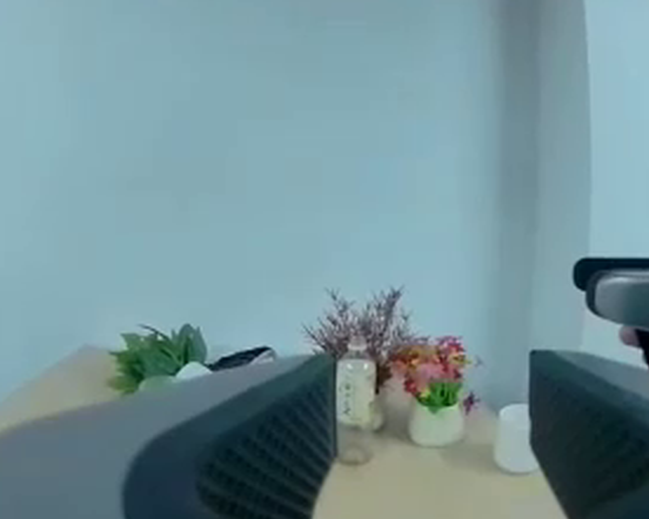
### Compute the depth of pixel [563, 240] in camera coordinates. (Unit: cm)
Pixel [563, 240] sits about 89.2 cm away.

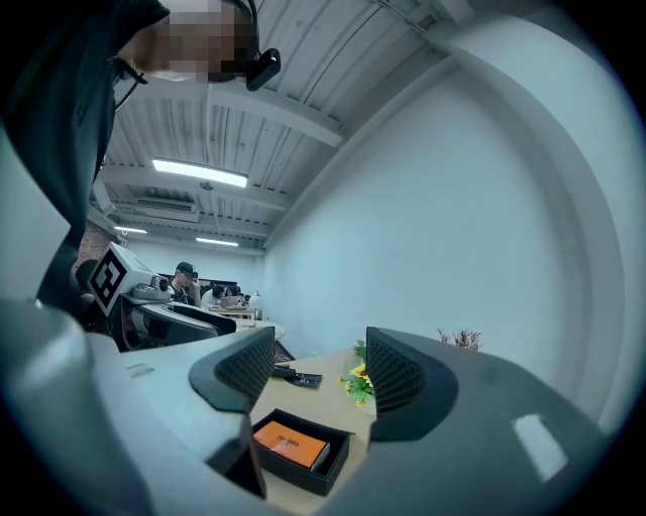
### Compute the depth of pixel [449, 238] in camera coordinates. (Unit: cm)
Pixel [449, 238] sits about 66.0 cm away.

